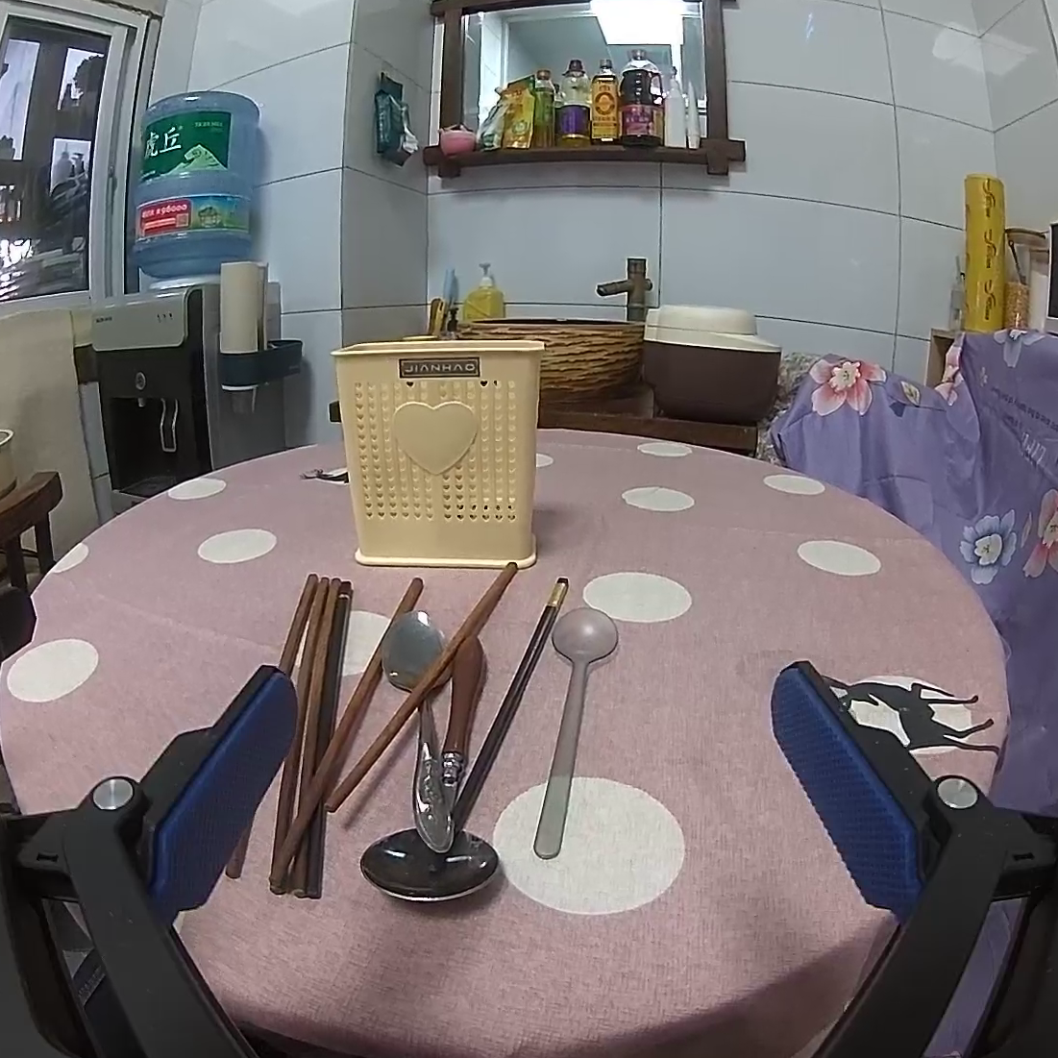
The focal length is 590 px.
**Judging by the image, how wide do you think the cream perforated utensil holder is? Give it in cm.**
About 13.1 cm.

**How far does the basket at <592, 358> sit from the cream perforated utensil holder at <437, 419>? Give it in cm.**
About 69.1 cm.

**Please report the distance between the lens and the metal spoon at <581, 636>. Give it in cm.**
About 31.6 cm.

